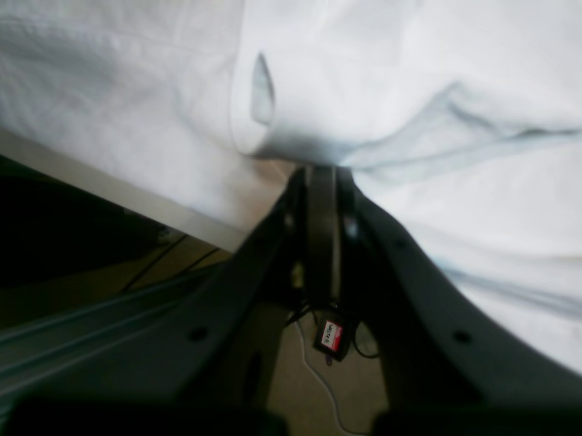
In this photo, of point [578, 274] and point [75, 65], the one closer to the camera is point [578, 274].
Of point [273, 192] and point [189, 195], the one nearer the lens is point [273, 192].
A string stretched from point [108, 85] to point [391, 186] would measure 20.3 centimetres.
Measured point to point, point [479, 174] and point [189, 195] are 16.9 centimetres apart.
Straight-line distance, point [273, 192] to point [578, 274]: 14.7 centimetres.
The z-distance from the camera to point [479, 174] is 14.4 centimetres.
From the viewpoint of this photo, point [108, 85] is 23.8 centimetres away.
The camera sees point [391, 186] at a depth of 15.0 centimetres.
